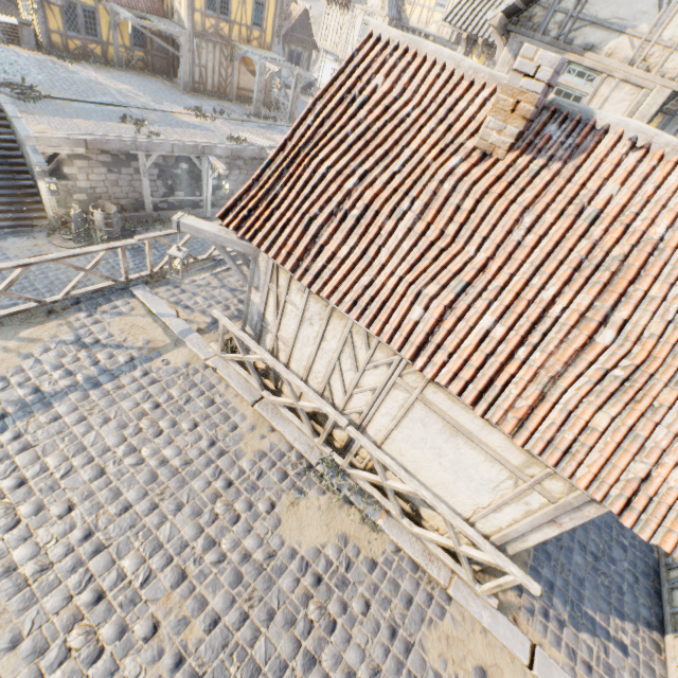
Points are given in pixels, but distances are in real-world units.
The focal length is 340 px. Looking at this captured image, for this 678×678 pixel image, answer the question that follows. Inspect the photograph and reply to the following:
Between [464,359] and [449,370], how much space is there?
0.76 ft

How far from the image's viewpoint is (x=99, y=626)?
405 centimetres

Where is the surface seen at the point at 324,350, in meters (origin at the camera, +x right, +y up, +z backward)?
(-0.24, -0.19, -5.71)

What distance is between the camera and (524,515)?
4.68 meters

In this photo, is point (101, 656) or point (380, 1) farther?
point (380, 1)

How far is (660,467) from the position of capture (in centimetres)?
379

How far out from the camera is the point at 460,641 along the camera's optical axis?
5023mm

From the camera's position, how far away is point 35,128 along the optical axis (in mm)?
12250

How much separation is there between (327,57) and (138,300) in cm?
3045

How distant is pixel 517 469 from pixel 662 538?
1455 millimetres

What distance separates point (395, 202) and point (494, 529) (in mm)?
5127

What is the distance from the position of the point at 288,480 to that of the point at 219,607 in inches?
76.5

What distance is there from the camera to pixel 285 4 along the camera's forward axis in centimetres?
3058

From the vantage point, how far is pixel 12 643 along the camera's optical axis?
3.77 metres

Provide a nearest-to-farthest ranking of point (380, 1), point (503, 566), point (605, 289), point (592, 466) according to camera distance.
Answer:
point (592, 466) → point (605, 289) → point (503, 566) → point (380, 1)

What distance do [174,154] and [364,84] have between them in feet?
42.5

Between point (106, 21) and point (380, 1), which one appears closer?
point (106, 21)

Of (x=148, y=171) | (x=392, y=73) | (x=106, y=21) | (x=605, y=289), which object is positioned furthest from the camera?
(x=106, y=21)

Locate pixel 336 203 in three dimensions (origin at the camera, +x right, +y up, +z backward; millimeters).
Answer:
(-41, 2098, -5266)

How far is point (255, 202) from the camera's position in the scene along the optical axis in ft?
18.3

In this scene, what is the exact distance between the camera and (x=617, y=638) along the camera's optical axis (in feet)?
18.7

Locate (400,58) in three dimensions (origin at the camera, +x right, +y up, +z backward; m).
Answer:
(1.03, 4.65, -5.62)

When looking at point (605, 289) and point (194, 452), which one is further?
point (194, 452)
